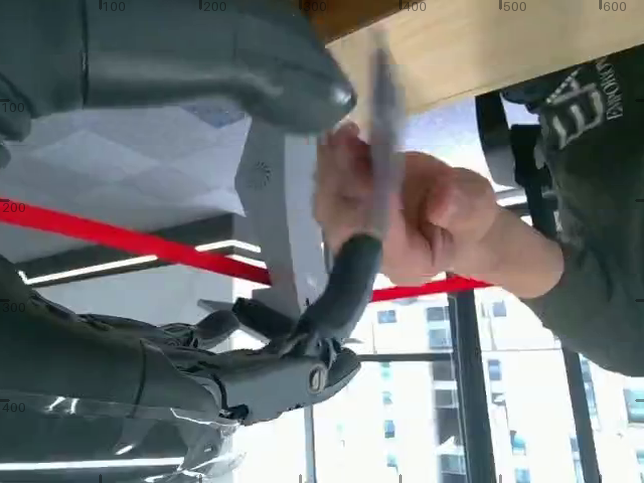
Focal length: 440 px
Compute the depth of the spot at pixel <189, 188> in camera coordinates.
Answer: Around 2.82 meters
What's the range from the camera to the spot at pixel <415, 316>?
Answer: Around 3.70 meters
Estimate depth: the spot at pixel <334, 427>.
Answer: Around 3.79 meters
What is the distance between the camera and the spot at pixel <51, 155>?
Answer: Around 2.25 meters
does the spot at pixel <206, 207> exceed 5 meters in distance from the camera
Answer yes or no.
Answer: No
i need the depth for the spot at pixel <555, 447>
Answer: Around 3.06 meters
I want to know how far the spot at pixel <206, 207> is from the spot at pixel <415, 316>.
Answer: Around 1.92 meters
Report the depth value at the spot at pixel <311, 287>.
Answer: Around 1.30 meters
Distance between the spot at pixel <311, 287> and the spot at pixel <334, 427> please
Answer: Around 2.90 meters
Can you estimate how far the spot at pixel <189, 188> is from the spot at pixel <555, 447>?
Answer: Around 3.02 meters
